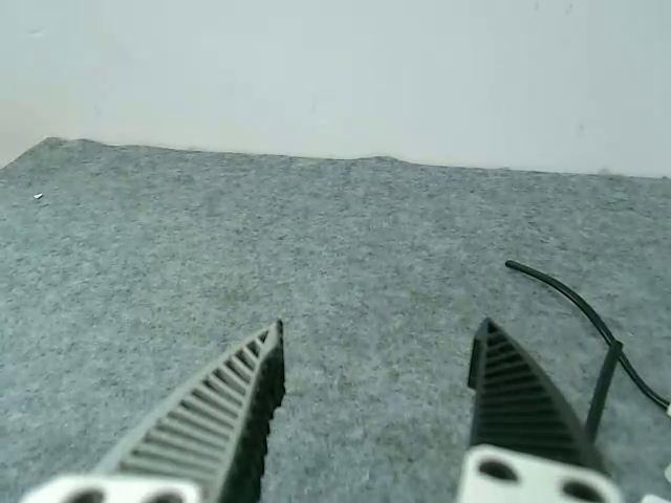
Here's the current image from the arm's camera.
lens-to-spot at 471,473 distance:
72mm
camera range to the spot at 654,486:
199mm
the spot at 250,182 depth (from camera):
418mm
measured depth of the spot at 414,63:
367mm
range to the spot at 234,126:
442mm
deeper object, the spot at 380,339 vs the spot at 469,417:
the spot at 380,339
